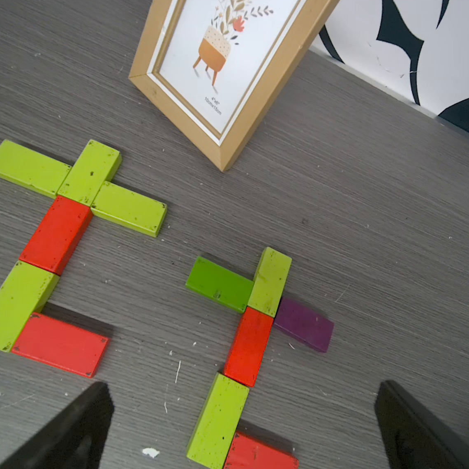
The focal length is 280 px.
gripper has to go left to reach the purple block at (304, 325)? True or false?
false
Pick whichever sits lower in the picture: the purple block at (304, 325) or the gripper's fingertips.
the gripper's fingertips
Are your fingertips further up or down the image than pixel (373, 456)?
up
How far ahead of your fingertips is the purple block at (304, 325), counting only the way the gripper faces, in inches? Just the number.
5.5
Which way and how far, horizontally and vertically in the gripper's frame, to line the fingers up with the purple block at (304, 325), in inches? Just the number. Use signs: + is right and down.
[2.0, 4.0]
